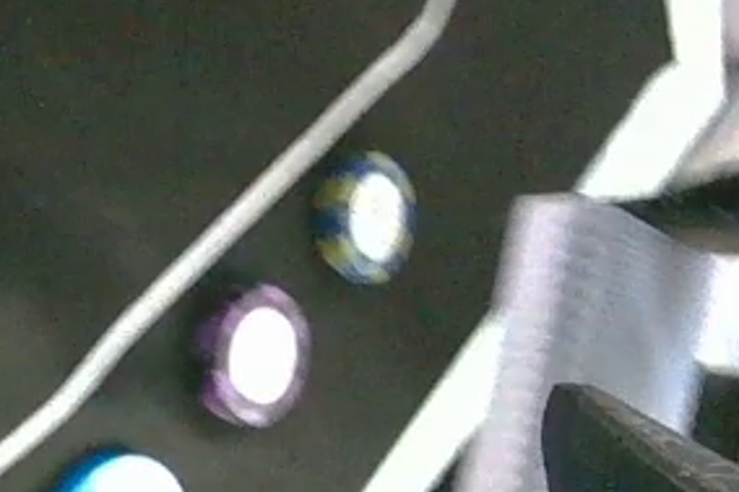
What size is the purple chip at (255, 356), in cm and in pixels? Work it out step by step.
True span ≈ 4.2 cm
Opposite edges: (255, 287), (255, 428)
Span in pixels = 428 - 287 = 141 px
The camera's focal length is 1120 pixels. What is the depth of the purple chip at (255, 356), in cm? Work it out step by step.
Distance = focal length * true span / span in pixels = 1120 * 4.2 / 141 = 33.4 cm
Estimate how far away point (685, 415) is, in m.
0.26
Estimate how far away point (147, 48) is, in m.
0.29
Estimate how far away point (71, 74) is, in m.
0.27
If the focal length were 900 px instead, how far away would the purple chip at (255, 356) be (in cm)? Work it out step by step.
Distance = focal length * true span / span in pixels = 900 * 4.2 / 141 = 26.8 cm
